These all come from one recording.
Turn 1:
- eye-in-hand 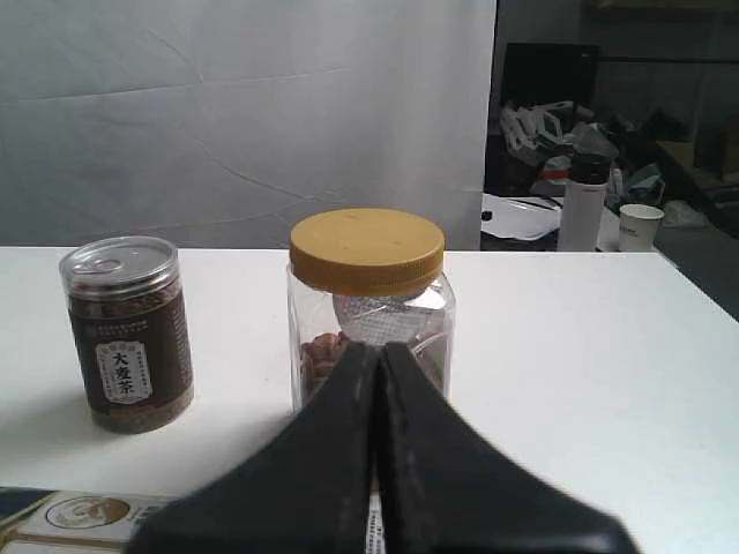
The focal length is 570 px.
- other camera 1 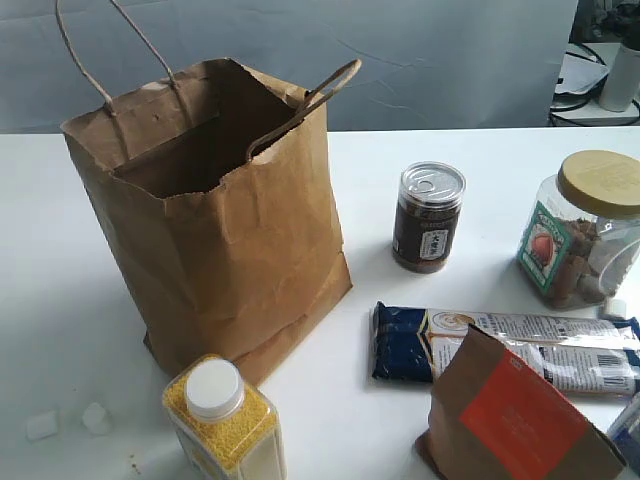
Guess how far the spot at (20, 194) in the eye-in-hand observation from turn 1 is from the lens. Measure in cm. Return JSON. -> {"result_cm": 102.7}
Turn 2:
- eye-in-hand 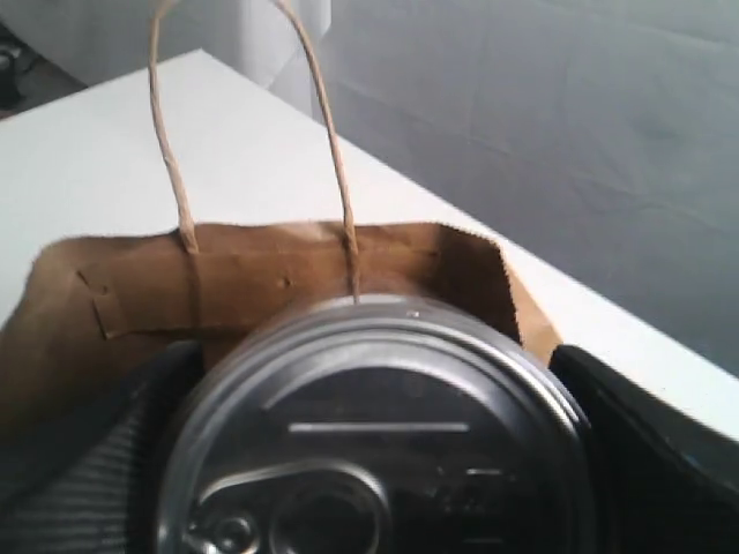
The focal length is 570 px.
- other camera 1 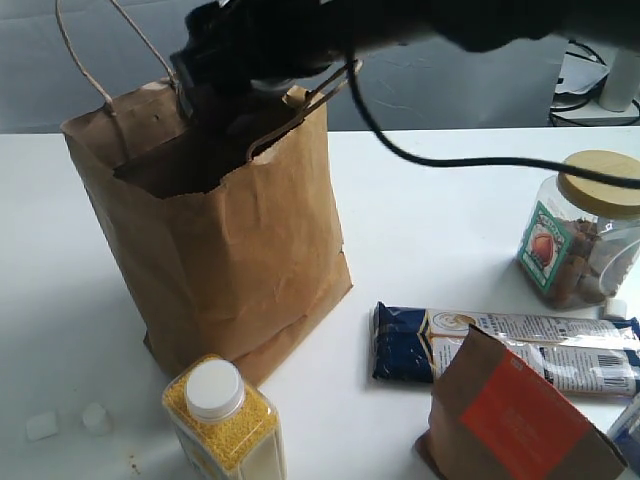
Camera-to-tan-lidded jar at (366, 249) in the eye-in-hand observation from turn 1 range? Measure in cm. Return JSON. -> {"result_cm": 32.6}
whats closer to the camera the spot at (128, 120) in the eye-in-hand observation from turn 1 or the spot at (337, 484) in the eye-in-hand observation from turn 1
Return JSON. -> {"result": "spot at (337, 484) in the eye-in-hand observation from turn 1"}
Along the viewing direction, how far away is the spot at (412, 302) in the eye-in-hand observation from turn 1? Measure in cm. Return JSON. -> {"result_cm": 32.4}
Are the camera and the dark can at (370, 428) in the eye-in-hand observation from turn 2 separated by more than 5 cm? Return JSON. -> {"result": true}
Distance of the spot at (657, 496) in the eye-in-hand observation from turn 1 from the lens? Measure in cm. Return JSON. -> {"result_cm": 37.1}
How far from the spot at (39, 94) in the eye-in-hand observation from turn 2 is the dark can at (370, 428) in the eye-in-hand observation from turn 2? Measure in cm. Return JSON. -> {"result_cm": 208.8}
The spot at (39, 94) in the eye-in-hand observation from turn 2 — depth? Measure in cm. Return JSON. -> {"result_cm": 182.4}
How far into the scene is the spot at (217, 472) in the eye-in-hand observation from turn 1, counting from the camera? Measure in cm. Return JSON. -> {"result_cm": 38.2}
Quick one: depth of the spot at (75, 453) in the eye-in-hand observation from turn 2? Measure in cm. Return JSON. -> {"result_cm": 7.3}
